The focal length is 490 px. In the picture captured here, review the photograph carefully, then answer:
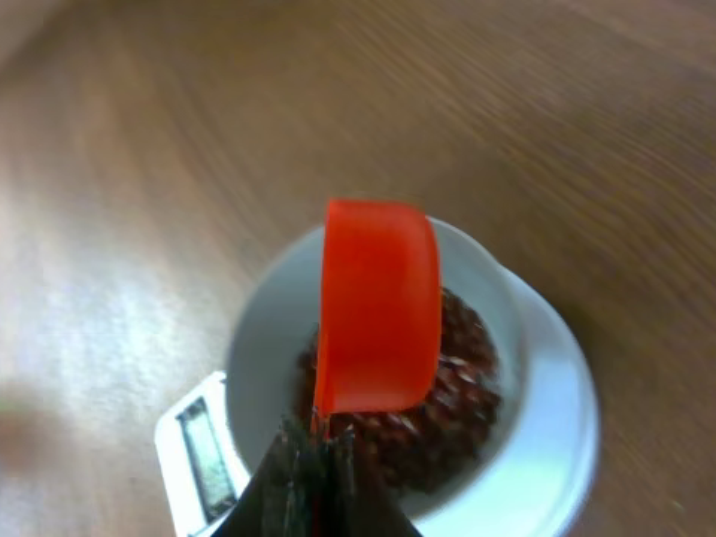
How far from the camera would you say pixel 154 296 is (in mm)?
361

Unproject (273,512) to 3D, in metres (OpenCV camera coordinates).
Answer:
(-0.011, 0.030, 0.059)

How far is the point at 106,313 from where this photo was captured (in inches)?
14.76

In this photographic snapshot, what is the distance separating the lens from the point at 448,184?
0.302 m

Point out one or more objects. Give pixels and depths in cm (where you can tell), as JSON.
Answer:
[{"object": "scoop", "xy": [373, 305]}, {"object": "beans", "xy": [464, 372], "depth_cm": 19.6}]

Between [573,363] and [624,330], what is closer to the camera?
[573,363]

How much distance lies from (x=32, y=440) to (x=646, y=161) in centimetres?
44.6

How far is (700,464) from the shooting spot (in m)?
0.199

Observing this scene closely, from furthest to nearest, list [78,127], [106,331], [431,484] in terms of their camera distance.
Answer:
[78,127]
[106,331]
[431,484]

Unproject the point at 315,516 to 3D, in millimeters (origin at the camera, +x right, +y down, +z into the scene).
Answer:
(-7, 38, 74)

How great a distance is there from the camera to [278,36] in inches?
17.56

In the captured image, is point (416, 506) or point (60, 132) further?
point (60, 132)

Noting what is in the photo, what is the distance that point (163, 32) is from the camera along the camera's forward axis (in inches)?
21.55

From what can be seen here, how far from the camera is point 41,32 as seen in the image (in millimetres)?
721

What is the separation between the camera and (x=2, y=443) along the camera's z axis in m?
0.360

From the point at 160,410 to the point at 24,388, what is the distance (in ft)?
0.512

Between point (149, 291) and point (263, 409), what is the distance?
20.7 centimetres

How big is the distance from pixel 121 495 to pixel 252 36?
0.411m
